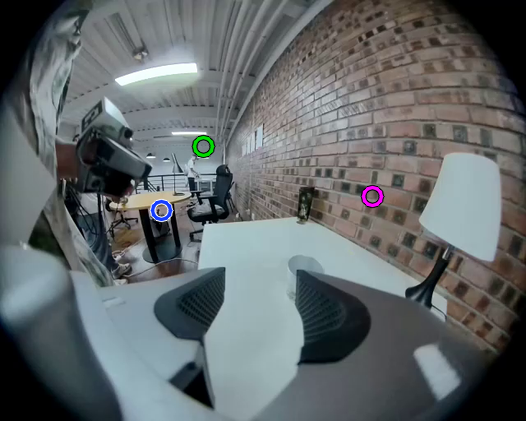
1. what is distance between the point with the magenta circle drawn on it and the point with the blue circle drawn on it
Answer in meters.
roughly 2.63m
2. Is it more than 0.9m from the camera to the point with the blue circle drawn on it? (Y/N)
Y
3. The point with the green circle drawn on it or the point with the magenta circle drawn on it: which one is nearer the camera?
the point with the magenta circle drawn on it
